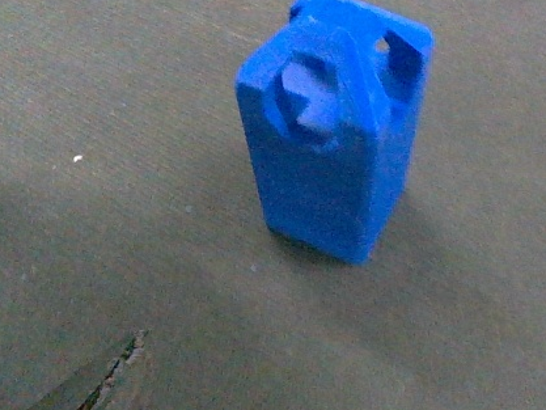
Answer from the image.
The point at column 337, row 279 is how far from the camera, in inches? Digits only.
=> 7.8
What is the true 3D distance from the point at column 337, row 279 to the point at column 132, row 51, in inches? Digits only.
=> 6.3
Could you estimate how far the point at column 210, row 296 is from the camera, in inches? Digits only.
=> 7.9
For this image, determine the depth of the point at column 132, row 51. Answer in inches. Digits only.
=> 10.8
